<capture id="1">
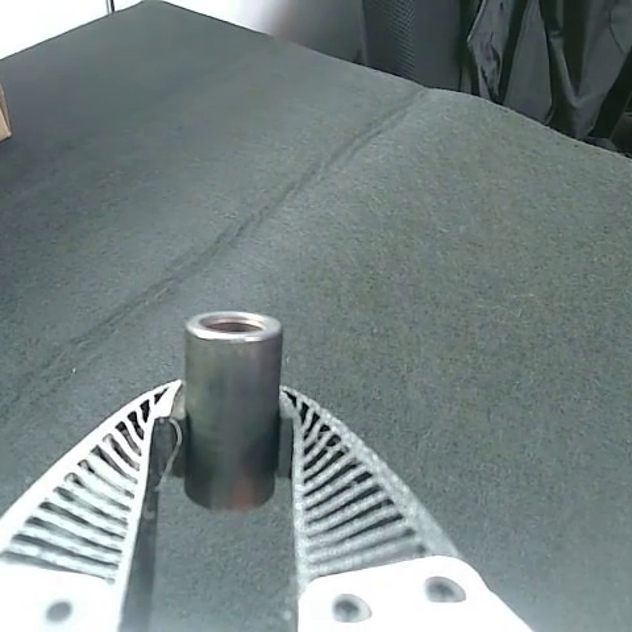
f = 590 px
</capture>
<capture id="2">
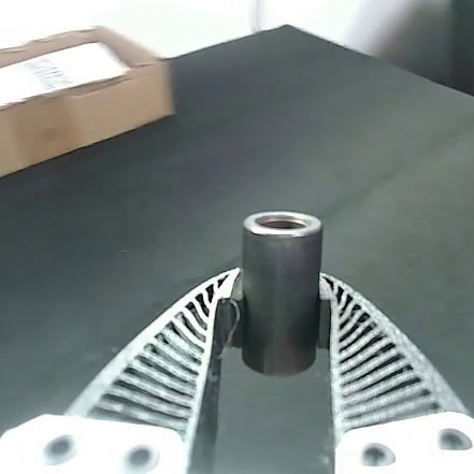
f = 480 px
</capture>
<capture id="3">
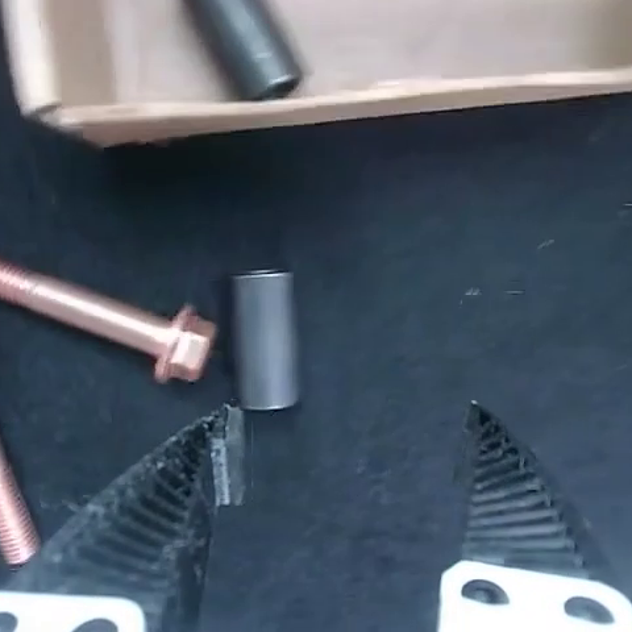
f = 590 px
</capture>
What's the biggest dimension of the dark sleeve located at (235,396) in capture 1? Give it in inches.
1.6 in
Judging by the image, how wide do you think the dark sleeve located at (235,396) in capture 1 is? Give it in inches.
0.8 in
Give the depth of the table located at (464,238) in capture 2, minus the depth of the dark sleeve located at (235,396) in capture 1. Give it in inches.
7.9 in
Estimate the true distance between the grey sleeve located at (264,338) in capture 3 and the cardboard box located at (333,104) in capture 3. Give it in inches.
2.5 in
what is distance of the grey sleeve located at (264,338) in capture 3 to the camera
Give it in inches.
6.0 in
